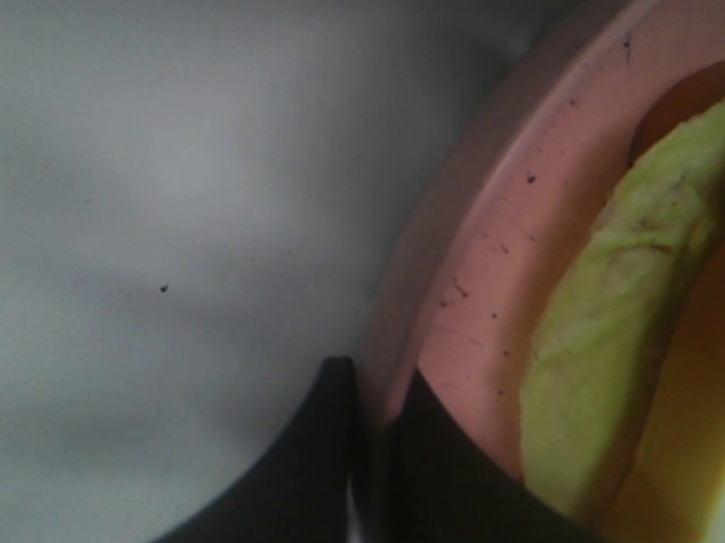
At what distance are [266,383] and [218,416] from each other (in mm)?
23

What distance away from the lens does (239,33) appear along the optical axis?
0.607 ft

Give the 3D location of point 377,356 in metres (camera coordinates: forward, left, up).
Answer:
(0.097, -0.003, -0.014)

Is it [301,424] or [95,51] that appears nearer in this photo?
[301,424]

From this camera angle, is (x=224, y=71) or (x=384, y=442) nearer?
(x=384, y=442)

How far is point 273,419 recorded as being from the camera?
0.251 m

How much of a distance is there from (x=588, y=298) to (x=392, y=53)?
0.131 metres

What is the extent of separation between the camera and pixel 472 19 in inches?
8.87

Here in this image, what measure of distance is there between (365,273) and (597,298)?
13.2 cm

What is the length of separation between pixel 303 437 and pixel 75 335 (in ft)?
0.461

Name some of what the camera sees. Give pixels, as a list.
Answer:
- plate (489, 283)

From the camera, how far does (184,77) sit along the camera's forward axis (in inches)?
7.16

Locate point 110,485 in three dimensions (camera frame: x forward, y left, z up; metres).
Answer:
(0.222, 0.096, -0.081)

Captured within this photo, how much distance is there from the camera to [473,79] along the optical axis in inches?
9.20

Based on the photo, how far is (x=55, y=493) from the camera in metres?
0.212

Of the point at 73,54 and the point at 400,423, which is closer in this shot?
the point at 400,423

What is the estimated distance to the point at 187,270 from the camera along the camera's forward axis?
206 millimetres

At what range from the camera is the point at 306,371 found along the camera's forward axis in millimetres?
250
